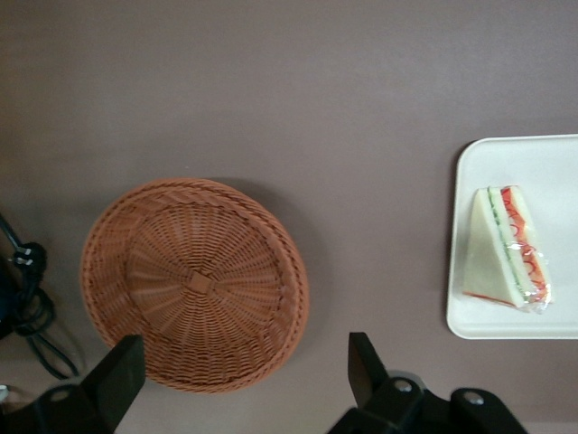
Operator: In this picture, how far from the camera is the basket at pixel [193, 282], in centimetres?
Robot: Estimated at 47.3 cm.
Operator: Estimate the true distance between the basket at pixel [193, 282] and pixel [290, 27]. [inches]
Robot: I get 13.4 in.
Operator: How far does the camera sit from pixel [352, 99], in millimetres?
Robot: The depth is 418 mm.
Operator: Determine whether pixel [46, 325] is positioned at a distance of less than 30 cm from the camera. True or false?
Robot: False.
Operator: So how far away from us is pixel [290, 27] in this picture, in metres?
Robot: The depth is 0.403 m.
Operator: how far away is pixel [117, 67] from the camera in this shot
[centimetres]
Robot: 42.8 cm from the camera.
